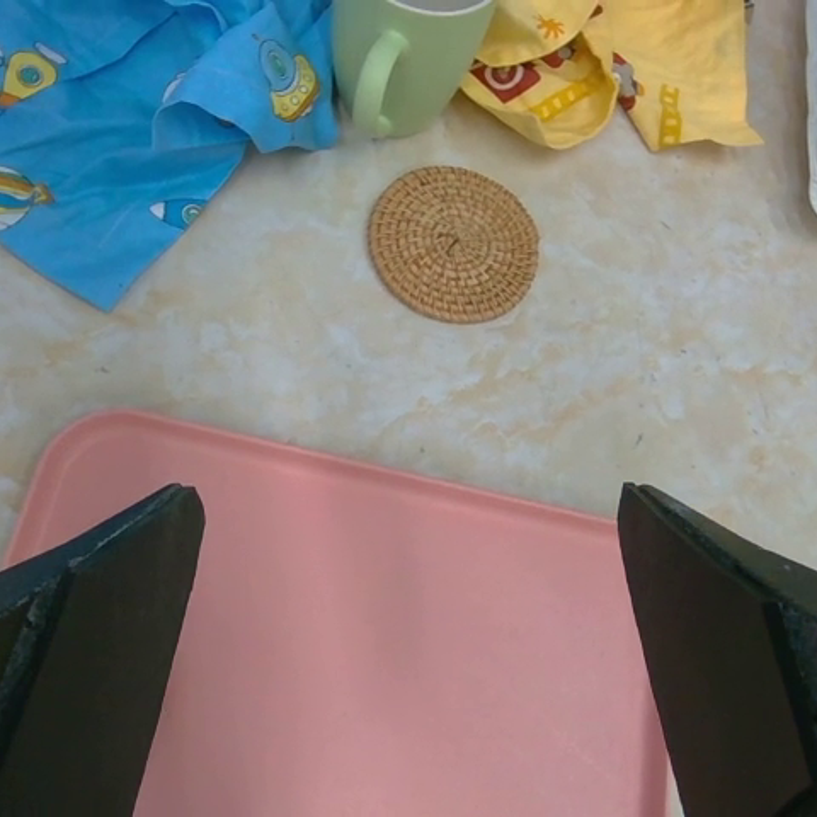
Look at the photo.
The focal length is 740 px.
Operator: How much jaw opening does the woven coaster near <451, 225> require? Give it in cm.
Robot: 9.7cm
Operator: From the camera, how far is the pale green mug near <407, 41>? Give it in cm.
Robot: 34.8cm
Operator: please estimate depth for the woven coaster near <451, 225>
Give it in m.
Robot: 0.415m
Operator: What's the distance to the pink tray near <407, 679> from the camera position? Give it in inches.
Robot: 13.1in
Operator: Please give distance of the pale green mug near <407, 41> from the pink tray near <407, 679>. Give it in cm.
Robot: 29.8cm
